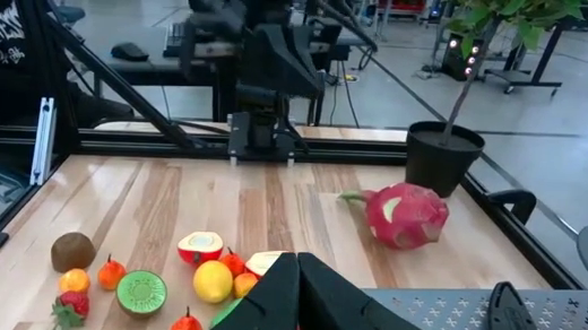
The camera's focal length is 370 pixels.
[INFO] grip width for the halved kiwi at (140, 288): 5.0 cm
